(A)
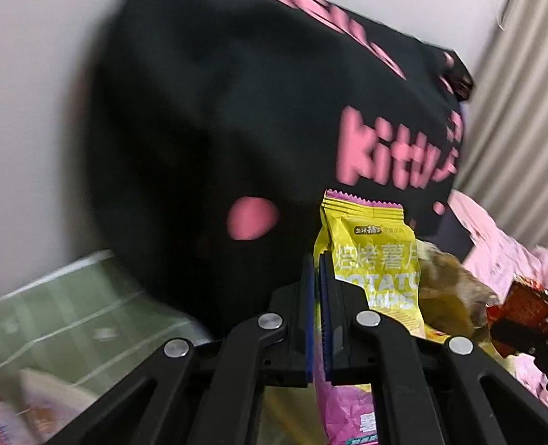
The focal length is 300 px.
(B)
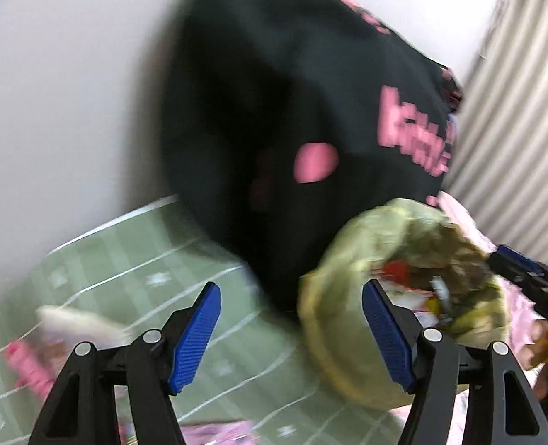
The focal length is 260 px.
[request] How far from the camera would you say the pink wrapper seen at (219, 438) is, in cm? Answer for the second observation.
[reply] 16.5 cm
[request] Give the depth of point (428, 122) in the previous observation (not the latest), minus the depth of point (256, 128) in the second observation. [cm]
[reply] 18.0 cm
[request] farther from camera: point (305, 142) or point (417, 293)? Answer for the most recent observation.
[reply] point (417, 293)
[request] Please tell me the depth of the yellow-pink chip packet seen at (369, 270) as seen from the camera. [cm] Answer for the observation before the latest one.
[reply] 12.9 cm
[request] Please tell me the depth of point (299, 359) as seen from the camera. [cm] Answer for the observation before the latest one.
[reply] 7.3 cm
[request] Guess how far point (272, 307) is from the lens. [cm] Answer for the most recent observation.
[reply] 25.6 cm
